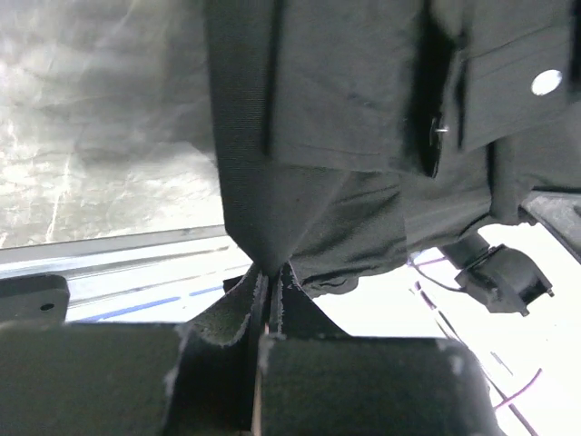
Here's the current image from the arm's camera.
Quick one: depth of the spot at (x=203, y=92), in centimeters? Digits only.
14.7
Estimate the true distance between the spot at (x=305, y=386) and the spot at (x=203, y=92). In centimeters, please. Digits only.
13.9
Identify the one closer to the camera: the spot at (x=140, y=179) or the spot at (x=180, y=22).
spot at (x=180, y=22)
